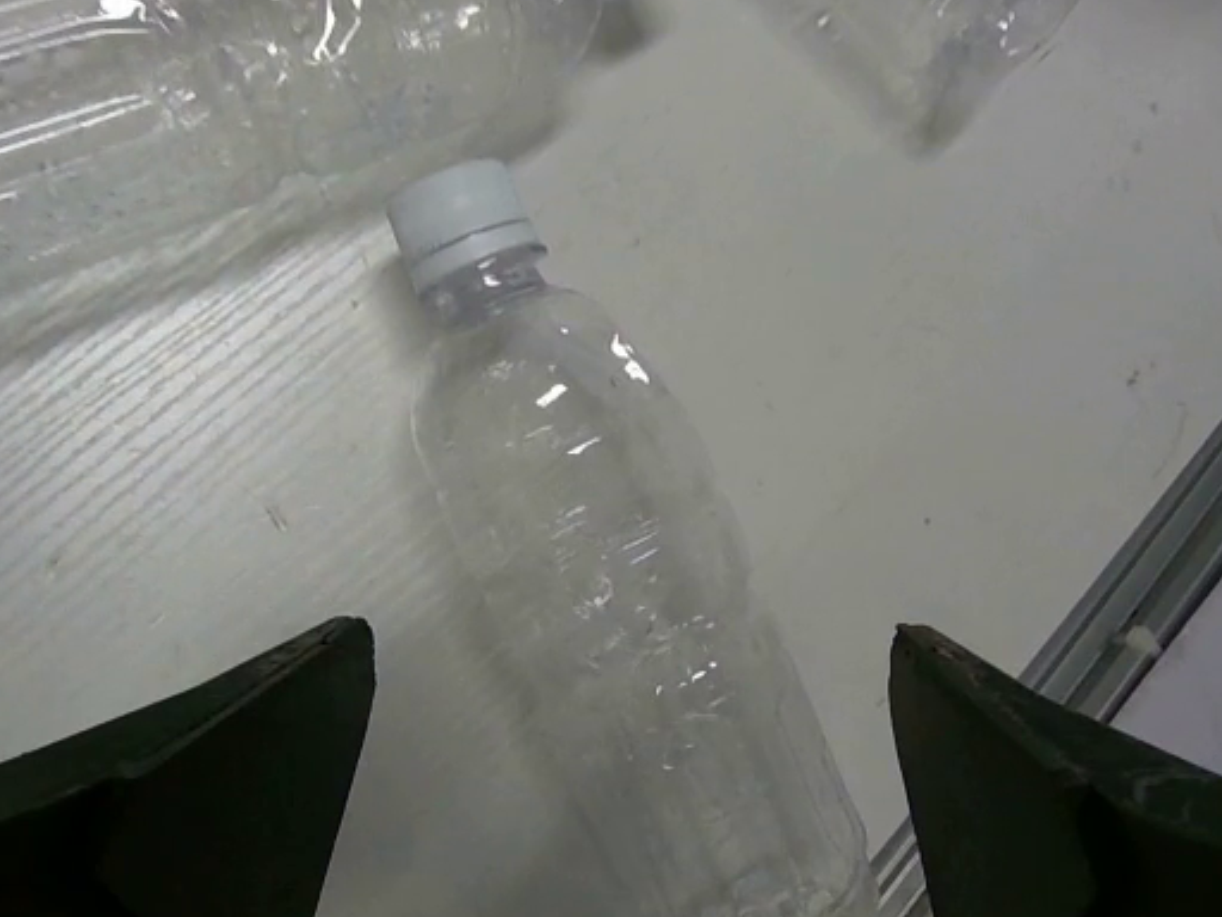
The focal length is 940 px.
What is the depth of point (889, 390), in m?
0.302
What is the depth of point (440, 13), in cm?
24.5
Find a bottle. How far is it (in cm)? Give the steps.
Pixel: (674, 722)
Opposite edges: (498, 632), (733, 534)
Size in the image = √((733 - 498)² + (632 - 534)²) = 255 px
Real size ≈ 7.5 cm
Distance = focal length · real size / size in the image = 940 · 7.5 / 255 = 27.6 cm
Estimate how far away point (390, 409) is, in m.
0.241
